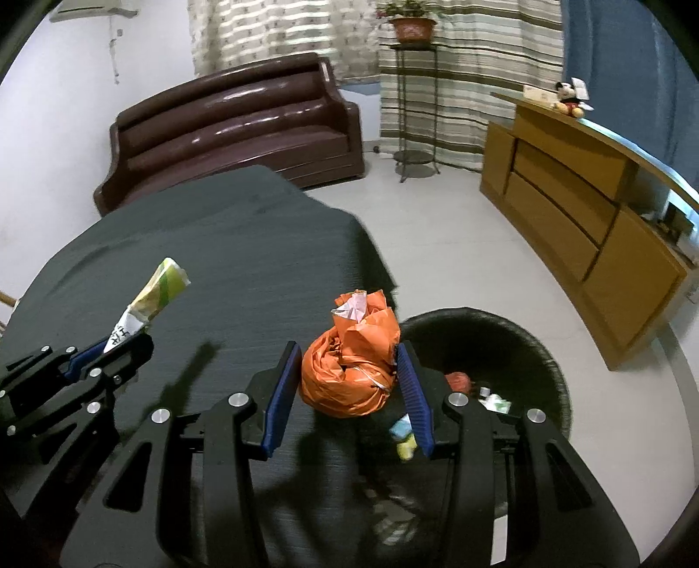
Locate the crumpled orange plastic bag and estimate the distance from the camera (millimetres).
(349, 372), 100 millimetres
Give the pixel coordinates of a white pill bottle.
No white pill bottle in view, so I can't say.
